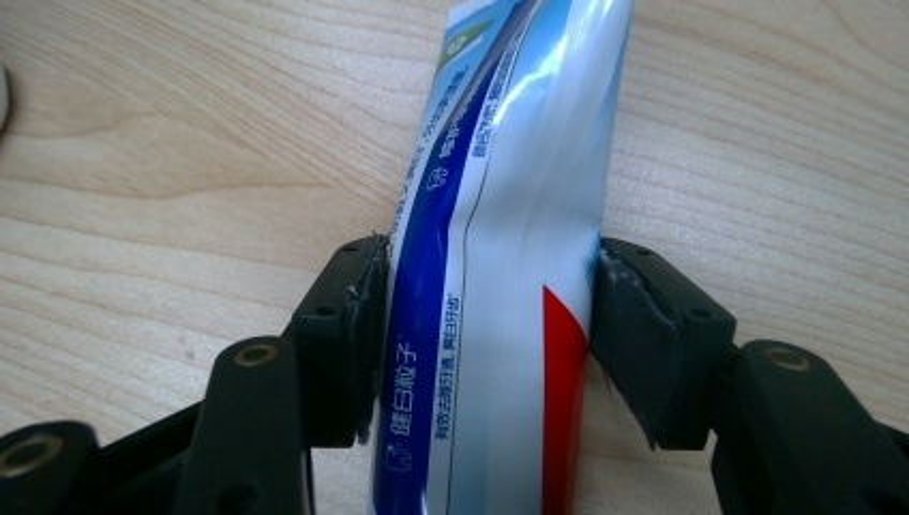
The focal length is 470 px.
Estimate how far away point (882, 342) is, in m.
0.11
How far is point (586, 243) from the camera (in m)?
0.08
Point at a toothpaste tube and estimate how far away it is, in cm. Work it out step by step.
Location: (500, 209)
Opposite edges: (390, 243), (592, 267)
Span in pixels = sqrt((592 - 390)^2 + (267 - 243)^2) = 203 px
Actual span: about 3.6 cm
Distance from the camera = focal length * actual span / span in pixels = 470 * 3.6 / 203 = 8.3 cm
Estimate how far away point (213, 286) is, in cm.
12.1
